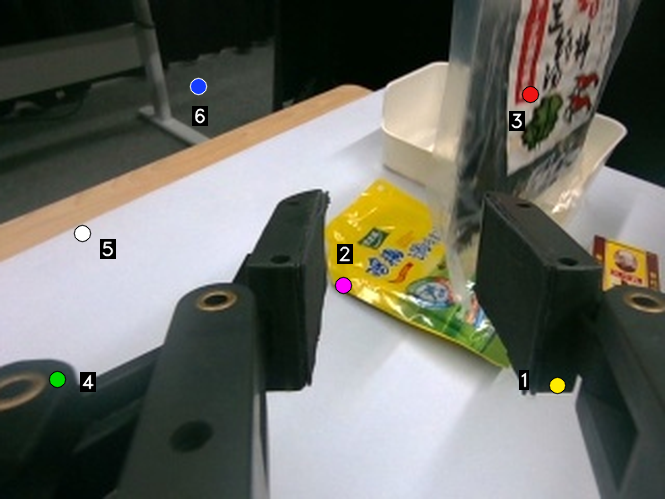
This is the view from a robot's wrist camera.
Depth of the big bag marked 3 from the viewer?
227mm.
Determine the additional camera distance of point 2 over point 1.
289mm.
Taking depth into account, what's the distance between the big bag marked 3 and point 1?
191mm.
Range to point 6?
2232mm.
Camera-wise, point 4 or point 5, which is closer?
Point 4.
